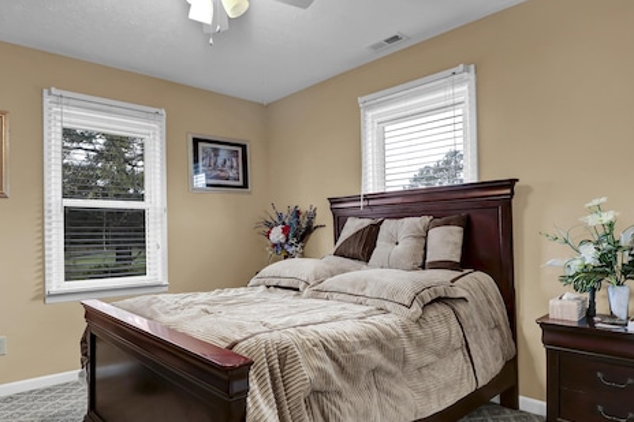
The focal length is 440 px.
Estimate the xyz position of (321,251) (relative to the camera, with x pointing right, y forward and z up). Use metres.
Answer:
(0.04, 4.19, -0.39)

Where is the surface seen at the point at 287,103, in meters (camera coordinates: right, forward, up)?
(-0.32, 4.65, 1.11)

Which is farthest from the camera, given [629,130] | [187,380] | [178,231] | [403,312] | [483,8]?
[178,231]

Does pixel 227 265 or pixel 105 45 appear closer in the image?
pixel 105 45

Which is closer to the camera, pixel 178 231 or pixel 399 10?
pixel 399 10

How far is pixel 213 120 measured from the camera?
4392 millimetres

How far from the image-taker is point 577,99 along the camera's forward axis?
278 centimetres

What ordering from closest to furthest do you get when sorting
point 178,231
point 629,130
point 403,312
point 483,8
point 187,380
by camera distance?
point 187,380 < point 403,312 < point 629,130 < point 483,8 < point 178,231

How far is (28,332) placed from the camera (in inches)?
122

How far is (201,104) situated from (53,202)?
1.66 m

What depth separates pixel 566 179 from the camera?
2.79 m

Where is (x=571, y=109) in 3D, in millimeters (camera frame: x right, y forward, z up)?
(1487, 2794, 587)

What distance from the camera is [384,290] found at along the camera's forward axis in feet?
7.69

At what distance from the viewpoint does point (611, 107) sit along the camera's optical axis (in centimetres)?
266

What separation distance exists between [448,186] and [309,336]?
1916 mm

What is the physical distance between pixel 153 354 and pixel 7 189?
227 centimetres

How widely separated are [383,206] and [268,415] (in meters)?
2.47

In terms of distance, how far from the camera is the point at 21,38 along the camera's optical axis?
311 centimetres

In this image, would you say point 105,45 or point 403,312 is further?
point 105,45

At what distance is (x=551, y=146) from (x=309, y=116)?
221 centimetres

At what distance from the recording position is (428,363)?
2.09 meters

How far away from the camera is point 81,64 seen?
3509 millimetres

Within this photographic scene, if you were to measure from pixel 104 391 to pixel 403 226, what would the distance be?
2189mm
